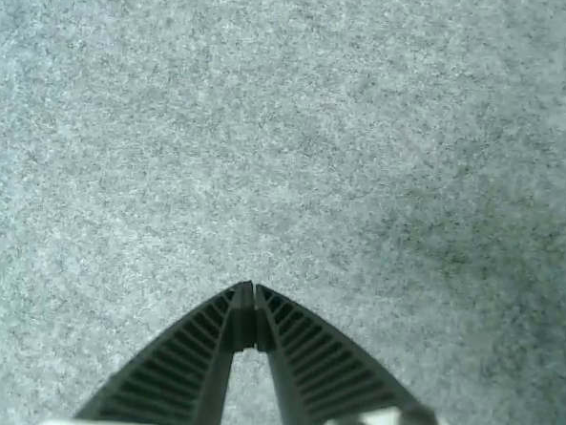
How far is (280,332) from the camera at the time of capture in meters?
0.108

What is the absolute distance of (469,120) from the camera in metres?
0.237

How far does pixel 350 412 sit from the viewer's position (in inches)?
3.21

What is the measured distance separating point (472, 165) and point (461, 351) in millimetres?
106

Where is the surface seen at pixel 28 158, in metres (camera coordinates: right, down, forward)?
(-0.146, -0.031, 0.247)

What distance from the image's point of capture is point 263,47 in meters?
0.230

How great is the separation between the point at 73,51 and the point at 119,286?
0.134 metres

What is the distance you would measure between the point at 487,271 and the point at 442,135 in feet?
0.267

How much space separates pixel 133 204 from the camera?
243 mm

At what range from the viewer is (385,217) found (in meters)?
0.239

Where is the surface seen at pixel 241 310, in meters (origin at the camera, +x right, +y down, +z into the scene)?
(-0.011, 0.027, 0.119)

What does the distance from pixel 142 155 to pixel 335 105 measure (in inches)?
4.28

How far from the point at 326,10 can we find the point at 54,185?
179mm

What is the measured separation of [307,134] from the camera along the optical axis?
235 millimetres

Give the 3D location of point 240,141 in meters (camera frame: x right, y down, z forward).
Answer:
(-0.023, -0.038, 0.235)

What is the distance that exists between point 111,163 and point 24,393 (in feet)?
0.491

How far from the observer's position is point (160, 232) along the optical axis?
0.242 m

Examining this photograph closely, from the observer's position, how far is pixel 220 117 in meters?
0.234
